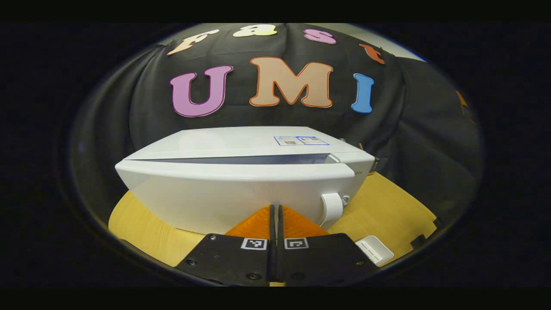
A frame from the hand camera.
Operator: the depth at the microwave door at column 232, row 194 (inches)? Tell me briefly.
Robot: The camera is separated from the microwave door at column 232, row 194 by 5.3 inches.
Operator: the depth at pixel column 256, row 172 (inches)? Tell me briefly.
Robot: The camera is separated from pixel column 256, row 172 by 5.2 inches.
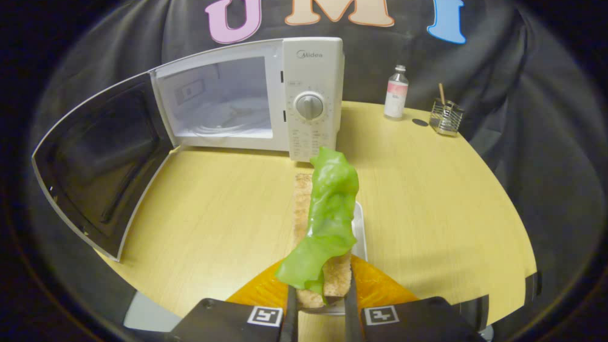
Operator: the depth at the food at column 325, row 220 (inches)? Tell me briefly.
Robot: The camera is separated from the food at column 325, row 220 by 4.3 inches.
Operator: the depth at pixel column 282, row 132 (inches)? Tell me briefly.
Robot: The camera is separated from pixel column 282, row 132 by 14.5 inches.
